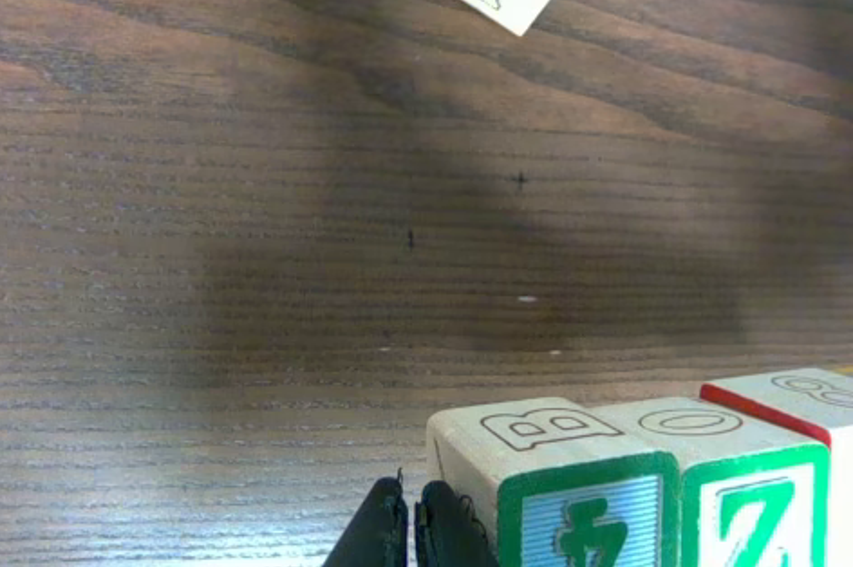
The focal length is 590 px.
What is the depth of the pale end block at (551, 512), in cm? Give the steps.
True size: about 3.0 cm
Opposite edges: (474, 512), (678, 512)
Size in the image = 678 - 474 = 204 px
Distance from the camera = focal length * true size / size in the image = 590 * 3.0 / 204 = 8.7 cm
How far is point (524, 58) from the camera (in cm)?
17.7
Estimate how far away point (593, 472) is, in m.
0.08
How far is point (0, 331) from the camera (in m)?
0.14
